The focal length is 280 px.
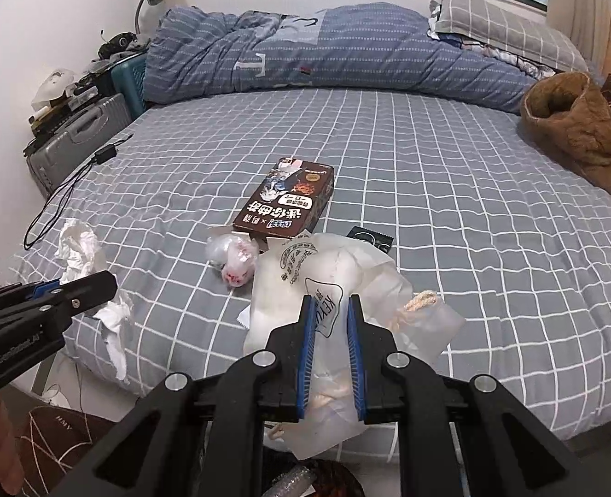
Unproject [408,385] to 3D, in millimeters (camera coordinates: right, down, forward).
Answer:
(26, 36, 64)

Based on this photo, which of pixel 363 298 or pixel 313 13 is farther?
pixel 313 13

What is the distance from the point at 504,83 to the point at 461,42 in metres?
0.206

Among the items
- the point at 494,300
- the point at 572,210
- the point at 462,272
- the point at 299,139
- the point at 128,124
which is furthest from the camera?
the point at 128,124

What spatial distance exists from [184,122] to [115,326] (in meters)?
0.831

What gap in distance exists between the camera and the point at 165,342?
0.942 feet

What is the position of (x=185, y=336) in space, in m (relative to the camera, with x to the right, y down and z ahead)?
(-0.138, 0.100, 0.292)

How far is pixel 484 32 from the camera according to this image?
60.9 cm

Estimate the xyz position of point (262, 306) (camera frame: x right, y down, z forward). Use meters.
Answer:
(-0.023, 0.030, 0.145)

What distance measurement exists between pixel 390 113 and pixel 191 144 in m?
0.533

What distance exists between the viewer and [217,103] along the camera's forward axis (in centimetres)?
87.0

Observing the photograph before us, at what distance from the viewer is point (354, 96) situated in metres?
0.790

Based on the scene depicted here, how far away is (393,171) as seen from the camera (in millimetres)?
473

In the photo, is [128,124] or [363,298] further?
[128,124]

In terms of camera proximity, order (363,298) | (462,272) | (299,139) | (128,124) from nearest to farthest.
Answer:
(363,298), (462,272), (299,139), (128,124)

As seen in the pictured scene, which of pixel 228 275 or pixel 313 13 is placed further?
pixel 313 13

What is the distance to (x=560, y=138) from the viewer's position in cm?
42.5

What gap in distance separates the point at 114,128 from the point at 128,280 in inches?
33.67

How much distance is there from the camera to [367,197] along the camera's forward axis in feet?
1.401

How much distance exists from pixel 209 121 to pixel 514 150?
2.754 ft

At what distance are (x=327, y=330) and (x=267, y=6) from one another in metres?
1.360

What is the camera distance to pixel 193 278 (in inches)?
13.65

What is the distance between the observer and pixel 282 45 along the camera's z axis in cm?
77.1
